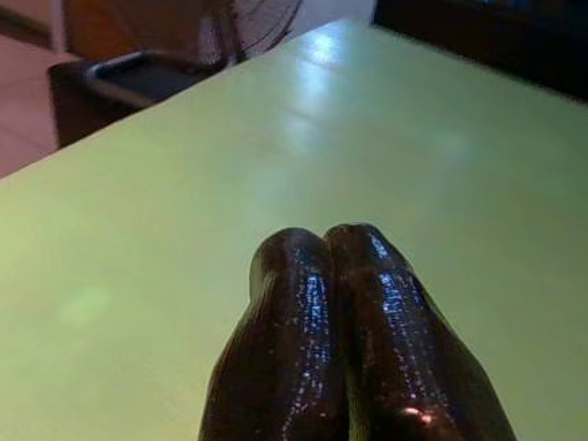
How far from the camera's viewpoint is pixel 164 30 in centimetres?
90.6

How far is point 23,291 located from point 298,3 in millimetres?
606

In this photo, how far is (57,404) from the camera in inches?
8.57

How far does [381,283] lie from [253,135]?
0.34 metres

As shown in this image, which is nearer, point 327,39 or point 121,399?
point 121,399

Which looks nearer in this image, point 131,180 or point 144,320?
point 144,320

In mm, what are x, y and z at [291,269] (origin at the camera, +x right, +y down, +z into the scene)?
(0, 7, 76)

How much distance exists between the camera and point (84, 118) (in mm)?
969

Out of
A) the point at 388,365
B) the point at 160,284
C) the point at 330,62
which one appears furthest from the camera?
the point at 330,62

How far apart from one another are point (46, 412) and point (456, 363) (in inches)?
7.78

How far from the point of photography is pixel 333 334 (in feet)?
0.22

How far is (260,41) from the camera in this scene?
83.6 cm

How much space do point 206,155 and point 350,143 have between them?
0.378 ft

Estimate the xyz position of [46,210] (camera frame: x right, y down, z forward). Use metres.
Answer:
(-0.139, -0.006, 0.307)

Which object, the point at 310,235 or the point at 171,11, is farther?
the point at 171,11

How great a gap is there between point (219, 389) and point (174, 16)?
2.974ft

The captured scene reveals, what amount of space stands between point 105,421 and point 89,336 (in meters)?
0.04

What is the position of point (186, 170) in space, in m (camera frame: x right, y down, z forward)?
(-0.071, -0.033, 0.360)

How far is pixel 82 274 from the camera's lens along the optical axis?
0.897 feet

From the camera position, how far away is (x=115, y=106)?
905 millimetres

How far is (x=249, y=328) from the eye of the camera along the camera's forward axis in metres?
0.07

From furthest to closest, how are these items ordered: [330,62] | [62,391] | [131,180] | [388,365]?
[330,62] > [131,180] > [62,391] > [388,365]

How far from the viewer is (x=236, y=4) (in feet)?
2.78
